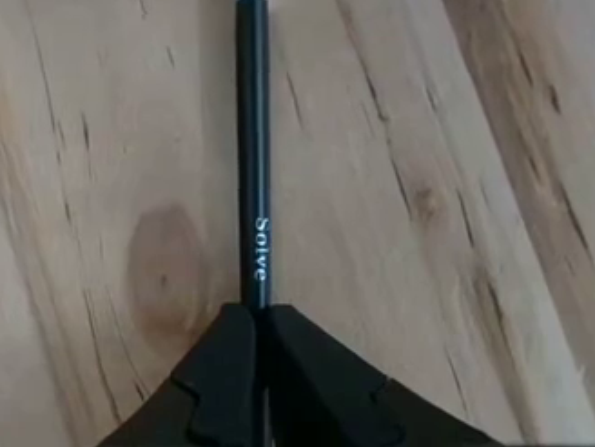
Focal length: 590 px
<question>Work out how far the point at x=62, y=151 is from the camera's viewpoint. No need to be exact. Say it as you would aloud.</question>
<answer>four inches</answer>
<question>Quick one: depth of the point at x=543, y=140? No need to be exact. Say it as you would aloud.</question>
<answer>four inches</answer>
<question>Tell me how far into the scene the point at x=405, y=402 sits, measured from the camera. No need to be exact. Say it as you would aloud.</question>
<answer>three inches</answer>
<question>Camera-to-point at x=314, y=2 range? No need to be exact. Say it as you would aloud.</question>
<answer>four inches</answer>
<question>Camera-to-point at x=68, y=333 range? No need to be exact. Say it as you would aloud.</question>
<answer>four inches</answer>
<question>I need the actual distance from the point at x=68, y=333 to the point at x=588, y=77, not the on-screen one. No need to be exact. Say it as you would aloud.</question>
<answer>four inches</answer>
